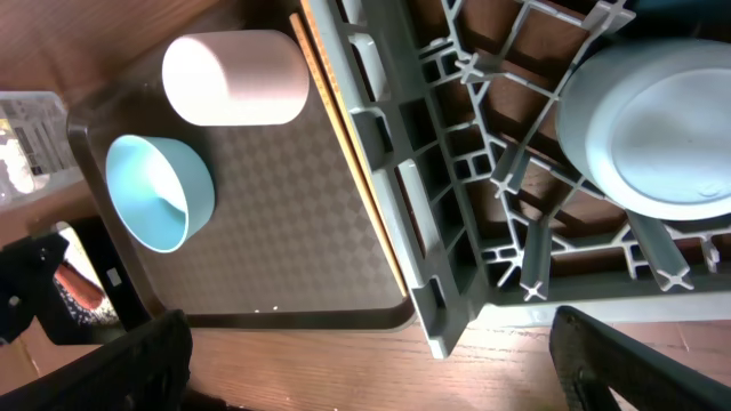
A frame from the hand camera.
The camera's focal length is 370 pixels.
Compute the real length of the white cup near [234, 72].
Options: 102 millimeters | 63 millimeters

102 millimeters

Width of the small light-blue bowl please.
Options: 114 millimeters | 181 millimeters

114 millimeters

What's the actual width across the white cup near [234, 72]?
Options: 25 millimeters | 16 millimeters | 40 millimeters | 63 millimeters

63 millimeters

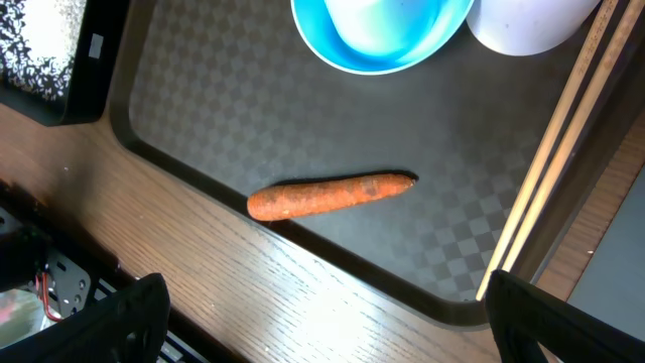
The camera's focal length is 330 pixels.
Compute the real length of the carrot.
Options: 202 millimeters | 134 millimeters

134 millimeters

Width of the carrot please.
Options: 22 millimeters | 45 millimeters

22 millimeters

